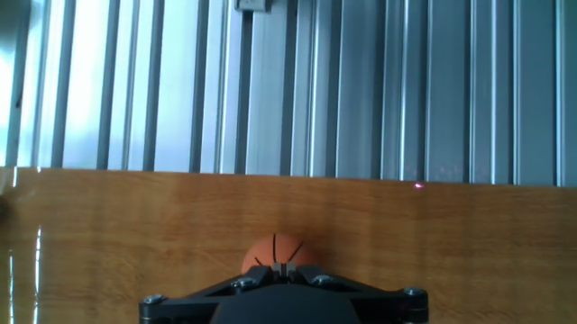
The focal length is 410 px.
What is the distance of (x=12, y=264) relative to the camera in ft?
1.12

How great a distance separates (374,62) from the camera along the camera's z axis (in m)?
0.36

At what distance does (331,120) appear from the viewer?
355mm

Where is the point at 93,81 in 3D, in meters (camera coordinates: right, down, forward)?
(-0.172, -0.067, 0.355)

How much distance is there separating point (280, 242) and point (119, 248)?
14.3 centimetres

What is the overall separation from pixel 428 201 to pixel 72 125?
31.2 centimetres

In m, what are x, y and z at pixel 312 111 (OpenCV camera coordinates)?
(0.019, -0.041, 0.356)

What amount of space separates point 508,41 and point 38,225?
0.43 metres

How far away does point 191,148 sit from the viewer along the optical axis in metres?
0.35

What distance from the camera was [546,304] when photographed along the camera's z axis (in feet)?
1.13

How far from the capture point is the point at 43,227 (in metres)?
0.34

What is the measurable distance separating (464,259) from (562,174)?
0.372ft

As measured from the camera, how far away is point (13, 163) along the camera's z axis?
13.77 inches

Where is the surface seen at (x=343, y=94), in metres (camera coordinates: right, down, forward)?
(0.046, -0.057, 0.357)

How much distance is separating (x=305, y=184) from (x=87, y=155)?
0.620 ft

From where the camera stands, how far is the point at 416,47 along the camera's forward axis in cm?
36.0

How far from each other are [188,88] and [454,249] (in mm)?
267

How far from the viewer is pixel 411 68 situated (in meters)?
0.36
